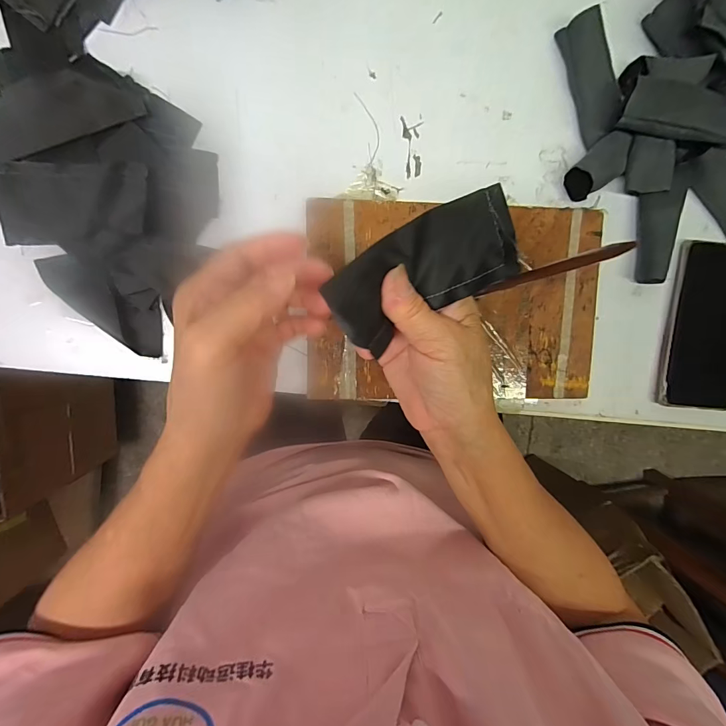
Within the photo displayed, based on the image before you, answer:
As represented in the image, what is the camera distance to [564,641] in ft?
0.694

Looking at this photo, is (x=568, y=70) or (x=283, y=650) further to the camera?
(x=568, y=70)

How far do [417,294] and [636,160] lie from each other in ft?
0.917

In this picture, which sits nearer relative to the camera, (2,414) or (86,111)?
(86,111)

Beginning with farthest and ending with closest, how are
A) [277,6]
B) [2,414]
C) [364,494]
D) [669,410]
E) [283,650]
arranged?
[2,414], [669,410], [277,6], [364,494], [283,650]

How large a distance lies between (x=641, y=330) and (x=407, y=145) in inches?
11.66

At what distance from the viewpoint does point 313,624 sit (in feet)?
0.661

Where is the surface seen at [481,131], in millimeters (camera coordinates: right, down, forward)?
(109, -212, 350)

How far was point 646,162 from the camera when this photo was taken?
1.092ft

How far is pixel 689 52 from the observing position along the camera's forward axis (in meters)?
0.323

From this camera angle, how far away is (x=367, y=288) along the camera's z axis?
7.99 inches

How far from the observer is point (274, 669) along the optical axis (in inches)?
6.99

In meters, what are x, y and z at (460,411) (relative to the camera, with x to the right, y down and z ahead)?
(0.055, 0.027, 0.216)

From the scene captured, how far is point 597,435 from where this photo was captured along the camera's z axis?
1.212 meters

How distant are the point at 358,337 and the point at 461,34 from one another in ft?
1.051

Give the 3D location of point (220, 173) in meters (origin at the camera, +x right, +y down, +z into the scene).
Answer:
(-0.124, -0.166, 0.333)

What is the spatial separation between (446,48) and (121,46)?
27.8cm

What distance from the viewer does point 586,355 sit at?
0.369 meters

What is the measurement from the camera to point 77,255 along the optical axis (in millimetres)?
316

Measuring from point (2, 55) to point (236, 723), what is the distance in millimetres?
486

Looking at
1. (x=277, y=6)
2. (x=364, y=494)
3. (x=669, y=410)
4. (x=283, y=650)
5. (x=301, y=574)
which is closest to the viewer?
(x=283, y=650)

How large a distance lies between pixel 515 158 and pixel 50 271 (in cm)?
42.4

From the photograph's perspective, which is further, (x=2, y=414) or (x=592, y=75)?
(x=2, y=414)
